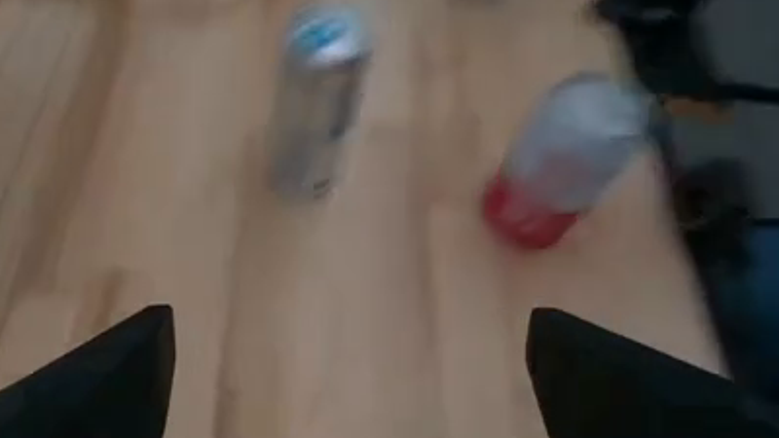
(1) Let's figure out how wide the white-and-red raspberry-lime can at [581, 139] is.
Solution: 2.3 in.
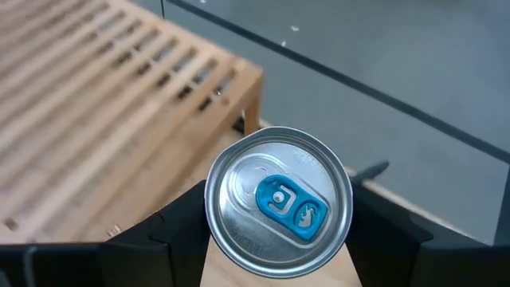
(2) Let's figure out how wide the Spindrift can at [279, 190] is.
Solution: 1.9 in.
